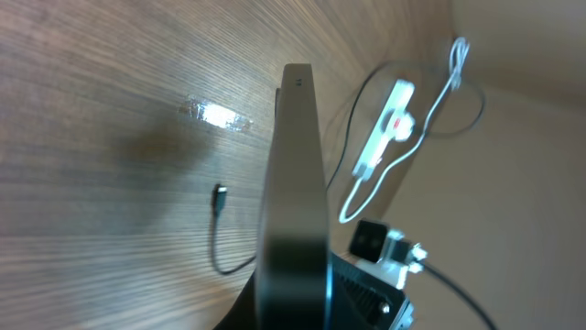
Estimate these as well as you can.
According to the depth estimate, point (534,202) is 76 cm from the camera.
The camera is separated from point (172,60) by 23 cm.
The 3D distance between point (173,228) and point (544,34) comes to 72 cm.
